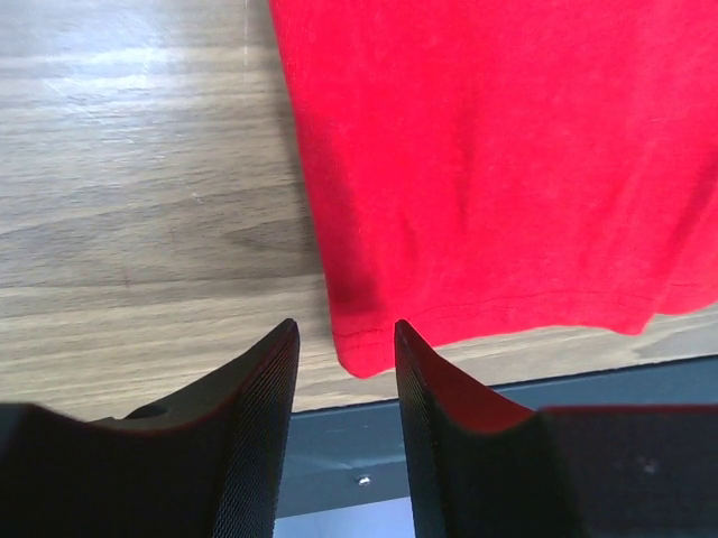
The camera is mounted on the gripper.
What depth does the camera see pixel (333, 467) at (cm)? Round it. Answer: 26 cm
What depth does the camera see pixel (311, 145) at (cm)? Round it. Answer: 12 cm
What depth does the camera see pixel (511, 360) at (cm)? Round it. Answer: 22 cm
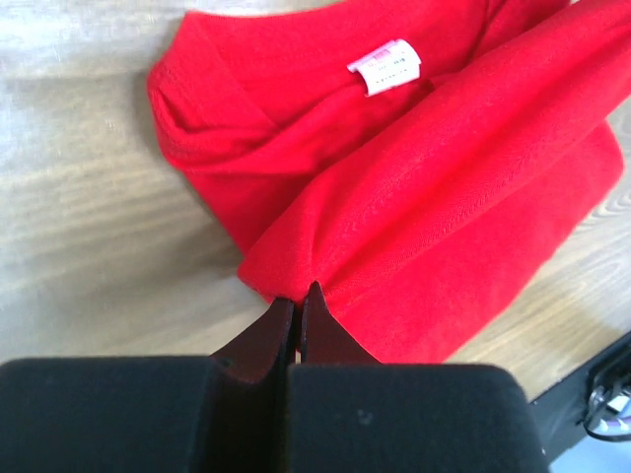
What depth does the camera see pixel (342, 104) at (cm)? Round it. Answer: 17 cm
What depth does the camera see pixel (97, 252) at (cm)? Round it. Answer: 15 cm
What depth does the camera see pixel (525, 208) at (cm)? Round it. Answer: 24 cm
